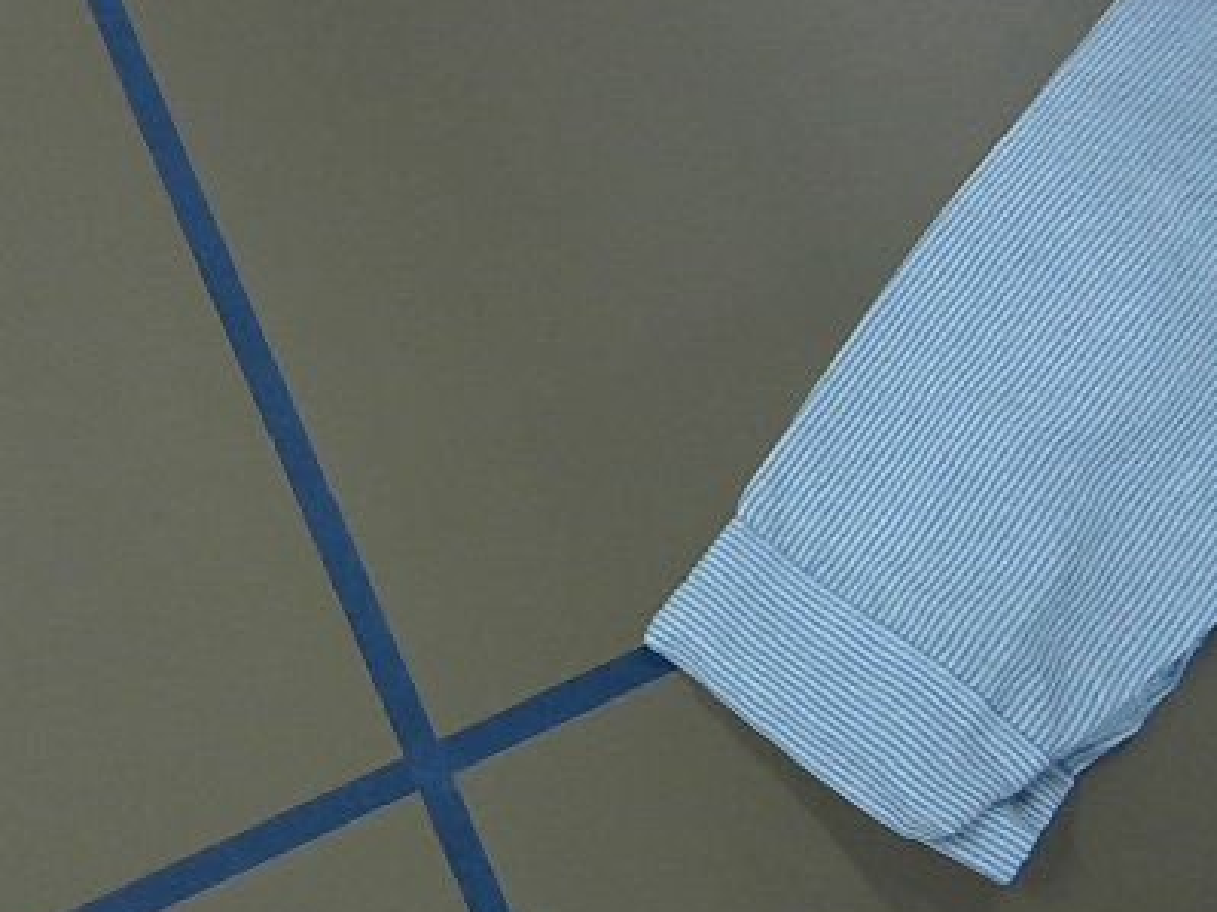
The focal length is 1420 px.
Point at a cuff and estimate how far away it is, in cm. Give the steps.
Pixel: (883, 724)
Edges: (688, 582), (1036, 835)
Apparent size = sqrt((1036 - 688)^2 + (835 - 582)^2) = 430 px
True size: about 11.3 cm
Depth = focal length * true size / apparent size = 1420 * 11.3 / 430 = 37.3 cm
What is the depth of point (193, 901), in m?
0.381
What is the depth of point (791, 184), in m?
0.426
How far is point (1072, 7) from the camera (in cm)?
43.8
